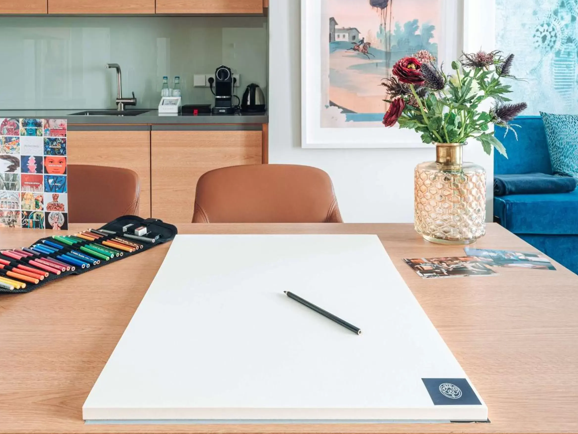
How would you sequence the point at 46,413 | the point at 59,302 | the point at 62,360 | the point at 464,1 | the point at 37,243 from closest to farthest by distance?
1. the point at 46,413
2. the point at 62,360
3. the point at 59,302
4. the point at 37,243
5. the point at 464,1

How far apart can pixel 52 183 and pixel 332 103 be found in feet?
7.76

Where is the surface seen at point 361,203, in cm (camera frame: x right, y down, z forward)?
(39, -7, 385)

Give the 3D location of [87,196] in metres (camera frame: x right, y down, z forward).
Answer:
(-0.61, -0.06, 2.11)

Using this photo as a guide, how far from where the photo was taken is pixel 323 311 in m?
0.97

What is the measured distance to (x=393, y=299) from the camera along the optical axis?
3.45 feet

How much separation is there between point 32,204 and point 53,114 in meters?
2.80

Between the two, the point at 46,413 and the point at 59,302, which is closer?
the point at 46,413

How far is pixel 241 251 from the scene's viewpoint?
4.50 feet

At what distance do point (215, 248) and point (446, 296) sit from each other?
491mm

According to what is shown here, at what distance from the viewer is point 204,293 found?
3.54 ft

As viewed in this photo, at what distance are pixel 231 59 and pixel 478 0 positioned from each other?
1.62m

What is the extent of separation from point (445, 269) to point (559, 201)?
101 inches

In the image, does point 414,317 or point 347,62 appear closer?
point 414,317

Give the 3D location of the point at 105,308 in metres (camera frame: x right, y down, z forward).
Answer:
(-0.27, 0.14, 1.04)

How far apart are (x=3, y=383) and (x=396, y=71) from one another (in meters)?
0.97

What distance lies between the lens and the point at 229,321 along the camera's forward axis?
94 centimetres

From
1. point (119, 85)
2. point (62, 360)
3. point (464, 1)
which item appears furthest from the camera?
point (119, 85)

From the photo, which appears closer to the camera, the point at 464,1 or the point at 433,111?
the point at 433,111

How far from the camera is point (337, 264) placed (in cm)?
127

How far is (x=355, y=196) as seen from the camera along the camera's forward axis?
385 cm

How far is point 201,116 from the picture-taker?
3964mm

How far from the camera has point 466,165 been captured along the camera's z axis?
4.91 feet
